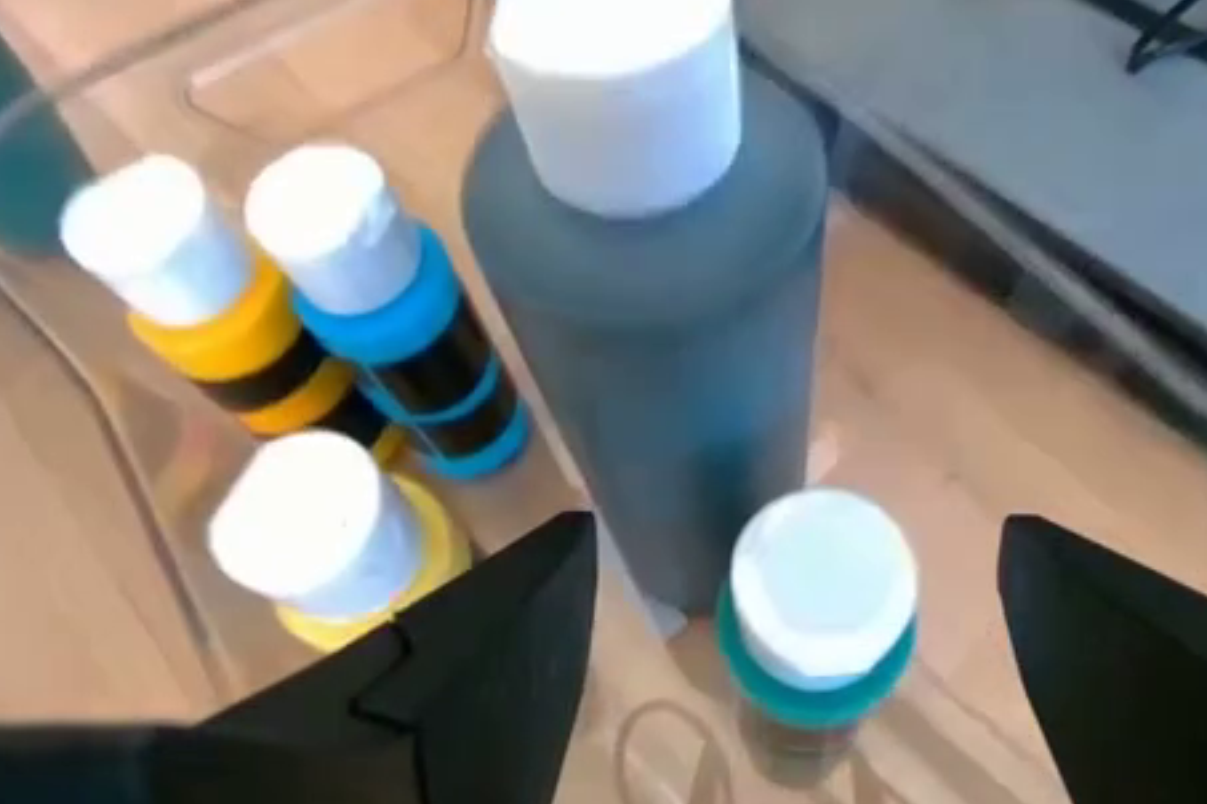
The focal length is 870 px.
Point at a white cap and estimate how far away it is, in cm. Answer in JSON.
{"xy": [614, 25], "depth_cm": 9.2}
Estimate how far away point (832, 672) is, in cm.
12.6
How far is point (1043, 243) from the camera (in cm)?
25.6
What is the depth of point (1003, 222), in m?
0.263
